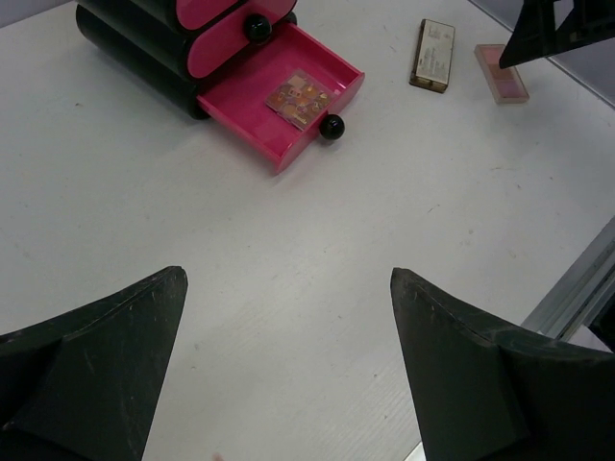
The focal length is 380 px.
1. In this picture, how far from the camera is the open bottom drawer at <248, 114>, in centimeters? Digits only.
46
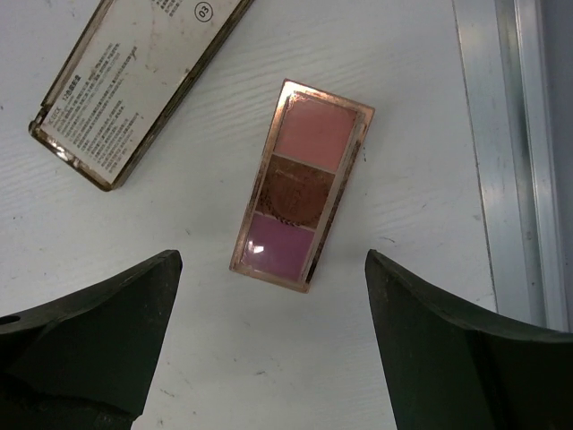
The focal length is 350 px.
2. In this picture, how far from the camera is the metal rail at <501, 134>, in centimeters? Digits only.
19
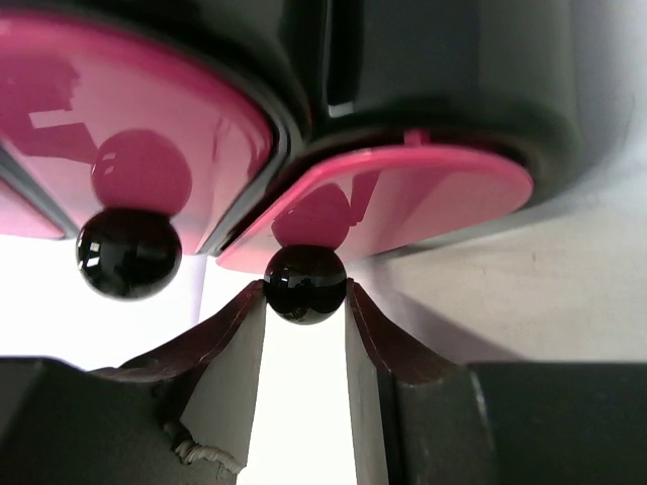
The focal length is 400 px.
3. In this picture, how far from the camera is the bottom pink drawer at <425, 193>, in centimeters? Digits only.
8
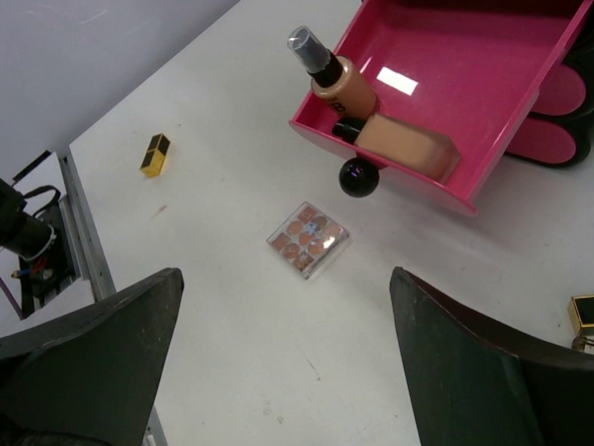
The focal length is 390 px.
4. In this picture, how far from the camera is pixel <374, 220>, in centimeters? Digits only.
41
